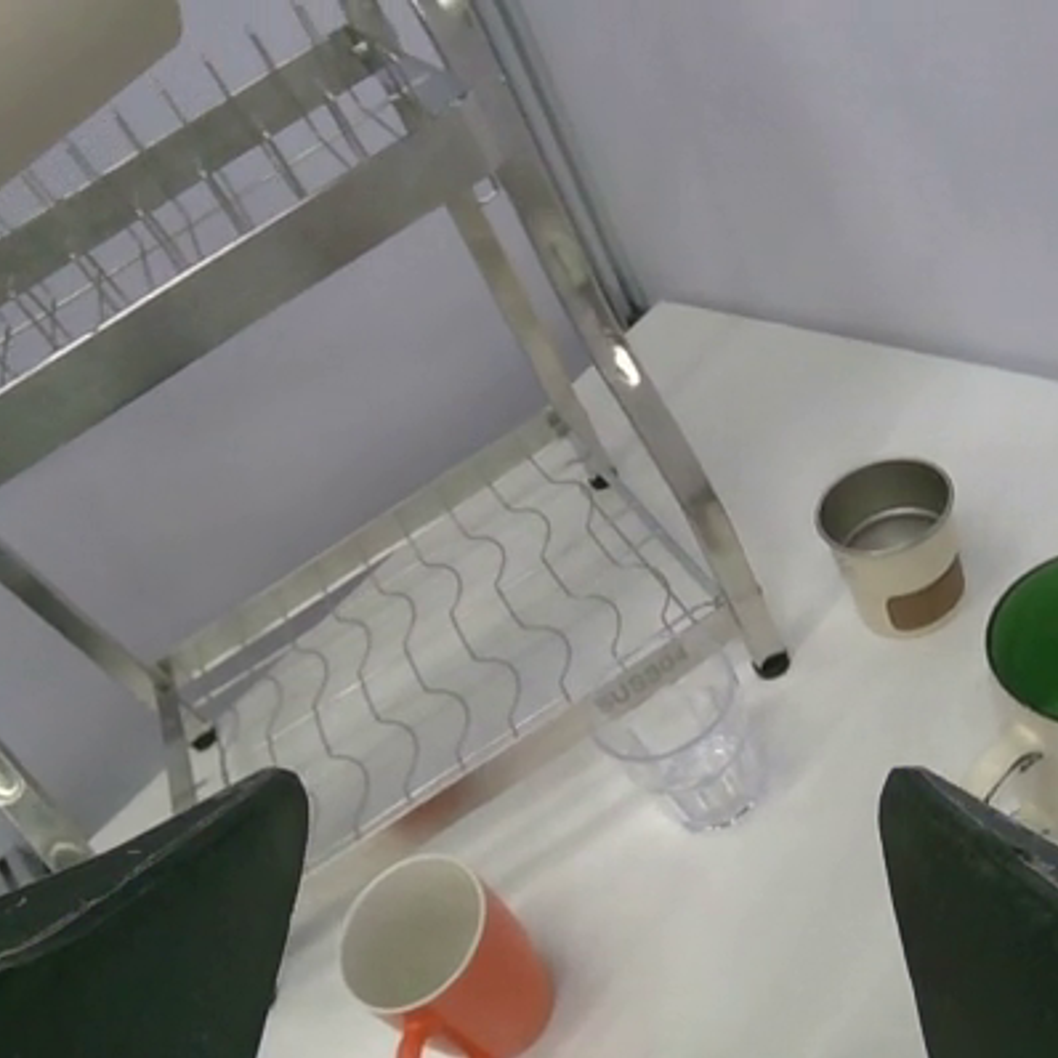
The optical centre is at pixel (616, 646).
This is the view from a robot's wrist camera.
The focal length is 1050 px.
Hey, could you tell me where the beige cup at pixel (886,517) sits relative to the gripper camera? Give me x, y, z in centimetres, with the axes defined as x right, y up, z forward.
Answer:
[16.0, 7.7, 61.8]
